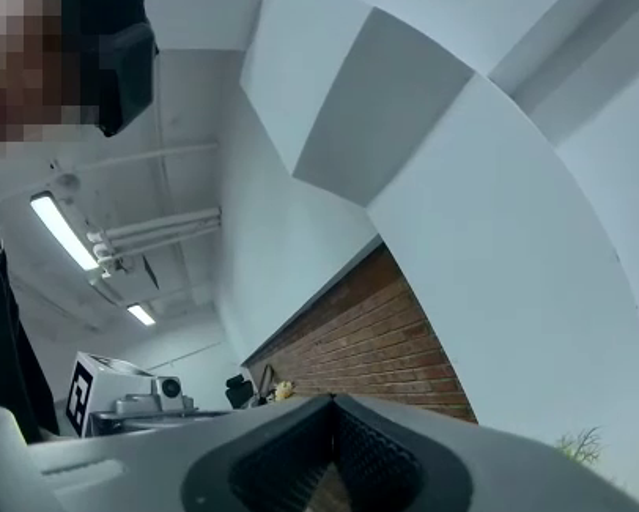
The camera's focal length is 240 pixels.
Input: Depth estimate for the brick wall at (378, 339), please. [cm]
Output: 94.9 cm.
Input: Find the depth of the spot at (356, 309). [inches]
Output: 40.4 in.
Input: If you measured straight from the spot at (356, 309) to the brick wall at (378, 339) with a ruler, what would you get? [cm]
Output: 16.5 cm.
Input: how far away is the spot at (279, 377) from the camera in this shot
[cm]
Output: 257.2 cm.
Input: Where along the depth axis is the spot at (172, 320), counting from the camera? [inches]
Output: 163.4 in.
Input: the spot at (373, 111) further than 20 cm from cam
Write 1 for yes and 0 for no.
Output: 1
